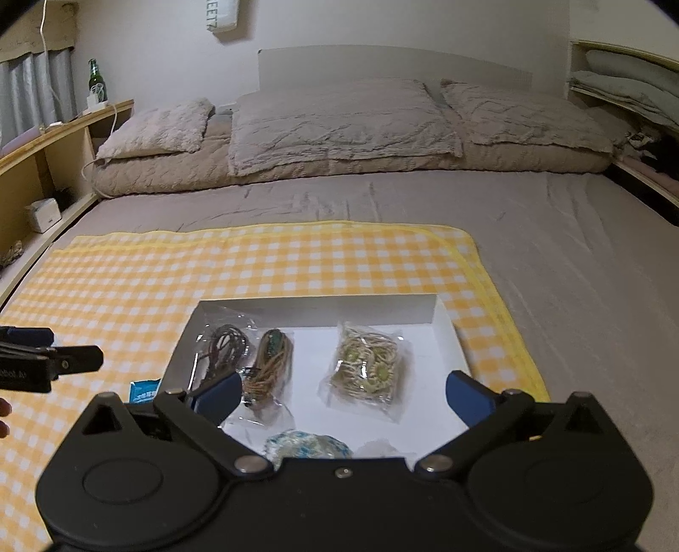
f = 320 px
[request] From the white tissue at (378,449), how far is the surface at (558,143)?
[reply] The distance is about 114.7cm.
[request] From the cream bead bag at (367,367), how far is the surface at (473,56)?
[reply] The distance is about 130.1cm.
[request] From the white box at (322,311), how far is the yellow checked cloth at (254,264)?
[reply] The distance is about 19.5cm.
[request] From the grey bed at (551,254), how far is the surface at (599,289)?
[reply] The distance is about 12.5cm.
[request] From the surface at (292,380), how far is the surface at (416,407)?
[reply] The distance is about 14.1cm.
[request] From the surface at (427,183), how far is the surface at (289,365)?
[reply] The distance is about 64.4cm.
